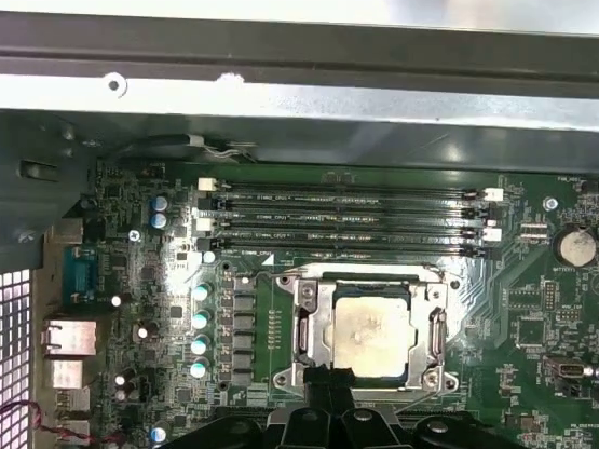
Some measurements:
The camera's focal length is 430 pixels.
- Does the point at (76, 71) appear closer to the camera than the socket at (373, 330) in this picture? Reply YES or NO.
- YES
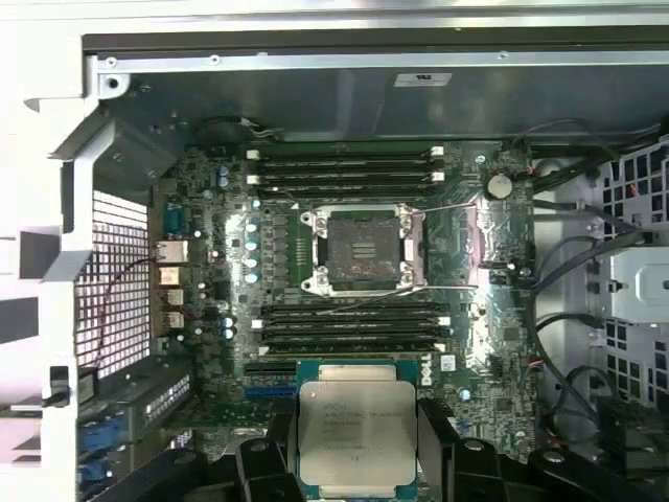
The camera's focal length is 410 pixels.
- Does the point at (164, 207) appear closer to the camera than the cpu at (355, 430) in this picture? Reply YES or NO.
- NO
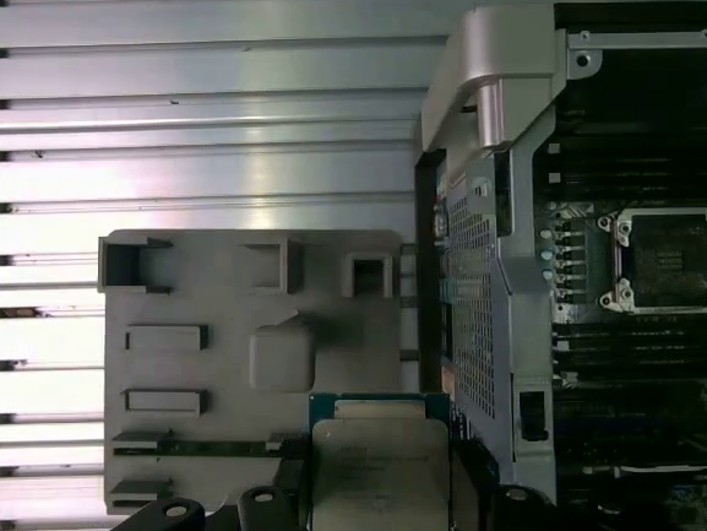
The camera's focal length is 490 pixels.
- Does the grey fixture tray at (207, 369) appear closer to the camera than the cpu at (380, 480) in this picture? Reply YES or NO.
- NO
